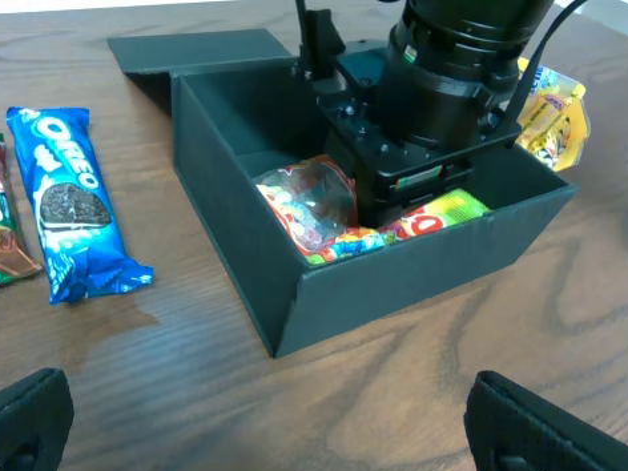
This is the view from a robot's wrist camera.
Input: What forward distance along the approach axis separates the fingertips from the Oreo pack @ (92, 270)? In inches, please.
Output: 5.2in.
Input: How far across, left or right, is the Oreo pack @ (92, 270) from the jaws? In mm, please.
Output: Left 94mm.
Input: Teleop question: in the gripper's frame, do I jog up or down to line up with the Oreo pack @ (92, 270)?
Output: Down.
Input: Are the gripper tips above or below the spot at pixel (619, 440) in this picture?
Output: Above.
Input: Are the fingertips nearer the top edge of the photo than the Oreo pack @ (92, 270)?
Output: No.
